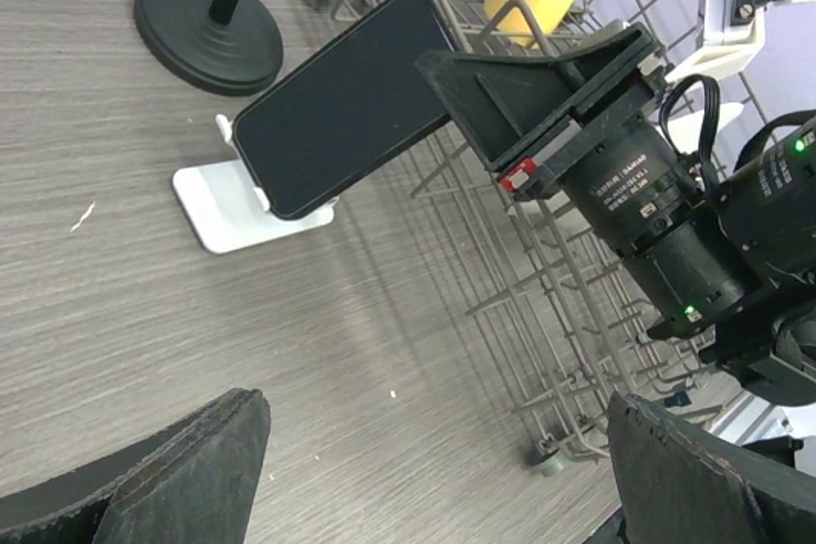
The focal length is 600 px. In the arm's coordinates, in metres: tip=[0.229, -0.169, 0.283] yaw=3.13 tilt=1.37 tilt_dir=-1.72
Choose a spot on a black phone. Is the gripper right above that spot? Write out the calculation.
Black phone: pixel (349, 101)
Spot straight below the gripper: (178, 521)
Gap right in the image ≈ 0.028 m
Gap up in the image ≈ 0.236 m
Image right, in the arm's axes = (cos(yaw), sin(yaw)) = (cos(3.13), sin(3.13)) = (-1.000, 0.012)
Image up, in the arm's axes = (-sin(yaw), cos(yaw)) = (-0.012, -1.000)
Move = gap right × image right + gap up × image up = 0.028 × (-1.000, 0.012) + 0.236 × (-0.012, -1.000) = (-0.031, -0.236) m
New position = tip + move = (0.229, -0.169) + (-0.031, -0.236) = (0.198, -0.405) m
Distance to move = √((-0.031)² + (-0.236)²) = 0.238 m
Lined up (within 0.02 m)? 0.238 ≥ 0.02, so no
